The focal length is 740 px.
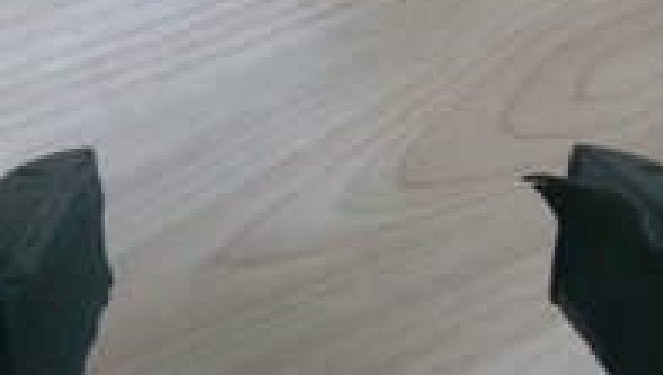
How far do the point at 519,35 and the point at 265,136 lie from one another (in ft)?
0.23

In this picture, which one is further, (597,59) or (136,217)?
(597,59)

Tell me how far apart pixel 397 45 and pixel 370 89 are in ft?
0.05

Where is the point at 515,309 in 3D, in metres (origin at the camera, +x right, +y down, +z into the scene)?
(0.042, 0.028, 0.172)

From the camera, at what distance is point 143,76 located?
6.94 inches

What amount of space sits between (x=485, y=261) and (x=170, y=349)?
7.5 cm

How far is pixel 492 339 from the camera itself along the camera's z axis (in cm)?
16.9

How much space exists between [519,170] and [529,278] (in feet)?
0.09

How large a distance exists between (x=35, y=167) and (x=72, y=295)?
2.1cm

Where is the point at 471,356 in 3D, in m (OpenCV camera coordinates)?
(0.032, 0.039, 0.167)

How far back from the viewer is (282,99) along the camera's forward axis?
7.05 inches

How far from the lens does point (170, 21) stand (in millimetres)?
181

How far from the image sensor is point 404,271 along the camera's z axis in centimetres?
17.1

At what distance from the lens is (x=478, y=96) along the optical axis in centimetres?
18.7

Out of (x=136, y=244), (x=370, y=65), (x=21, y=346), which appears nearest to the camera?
(x=21, y=346)

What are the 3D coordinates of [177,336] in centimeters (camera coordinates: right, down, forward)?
(-3.4, 3.3, 15.9)

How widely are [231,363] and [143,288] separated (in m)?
0.03

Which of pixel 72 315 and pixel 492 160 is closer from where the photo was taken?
pixel 72 315

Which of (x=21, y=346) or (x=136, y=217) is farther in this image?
(x=136, y=217)

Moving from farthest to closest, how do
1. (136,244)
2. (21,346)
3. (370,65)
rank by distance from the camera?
(370,65) → (136,244) → (21,346)

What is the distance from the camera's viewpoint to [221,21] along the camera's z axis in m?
0.18

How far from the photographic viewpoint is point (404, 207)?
175mm

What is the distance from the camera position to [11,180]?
0.10 m
